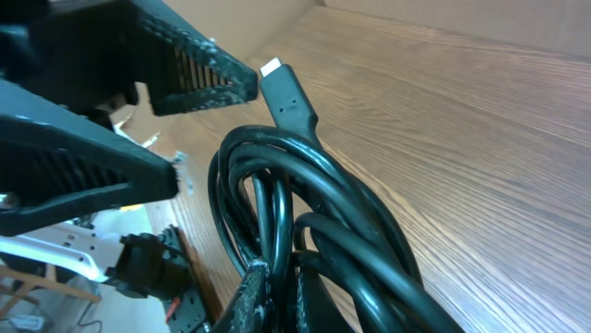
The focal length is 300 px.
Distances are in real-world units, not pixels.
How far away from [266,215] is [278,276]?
2.2 centimetres

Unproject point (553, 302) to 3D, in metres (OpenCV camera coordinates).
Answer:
(0.295, 0.156, 0.337)

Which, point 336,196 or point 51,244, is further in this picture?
point 51,244

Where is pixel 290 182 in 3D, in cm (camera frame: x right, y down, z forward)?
(-0.1, 0.6, 10.1)

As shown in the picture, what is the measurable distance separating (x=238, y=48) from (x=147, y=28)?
2.934ft

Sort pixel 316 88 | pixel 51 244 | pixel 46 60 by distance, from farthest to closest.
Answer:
pixel 316 88 → pixel 51 244 → pixel 46 60

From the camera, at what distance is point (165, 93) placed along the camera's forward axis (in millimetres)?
179

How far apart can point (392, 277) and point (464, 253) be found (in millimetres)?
403

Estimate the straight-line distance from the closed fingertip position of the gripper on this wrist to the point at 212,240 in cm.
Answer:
55.3

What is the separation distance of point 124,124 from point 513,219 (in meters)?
1.015

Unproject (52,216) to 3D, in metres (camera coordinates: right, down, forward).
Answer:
(-0.089, 0.019, 0.110)

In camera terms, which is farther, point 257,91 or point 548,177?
point 548,177

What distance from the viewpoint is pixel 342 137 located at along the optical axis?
622mm

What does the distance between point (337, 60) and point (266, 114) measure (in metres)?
0.235

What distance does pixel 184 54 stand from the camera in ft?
0.526

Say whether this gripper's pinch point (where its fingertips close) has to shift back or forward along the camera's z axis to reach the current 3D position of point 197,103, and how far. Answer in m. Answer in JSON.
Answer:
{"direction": "forward", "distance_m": 0.080}

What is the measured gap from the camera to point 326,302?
0.220 feet

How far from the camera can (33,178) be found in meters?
0.106

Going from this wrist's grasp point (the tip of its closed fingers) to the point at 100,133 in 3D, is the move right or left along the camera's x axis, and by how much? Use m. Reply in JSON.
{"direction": "left", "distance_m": 0.060}

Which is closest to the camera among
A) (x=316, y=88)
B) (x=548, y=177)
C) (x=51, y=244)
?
(x=51, y=244)

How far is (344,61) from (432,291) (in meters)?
0.579

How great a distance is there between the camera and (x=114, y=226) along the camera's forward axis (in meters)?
0.446

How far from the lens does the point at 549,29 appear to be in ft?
1.657

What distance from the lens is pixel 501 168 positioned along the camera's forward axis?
0.446m

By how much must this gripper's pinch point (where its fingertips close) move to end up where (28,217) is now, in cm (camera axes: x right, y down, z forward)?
(-9.6, -1.5, 1.4)

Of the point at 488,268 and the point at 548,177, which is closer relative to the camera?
the point at 488,268

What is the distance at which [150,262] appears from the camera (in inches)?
18.09
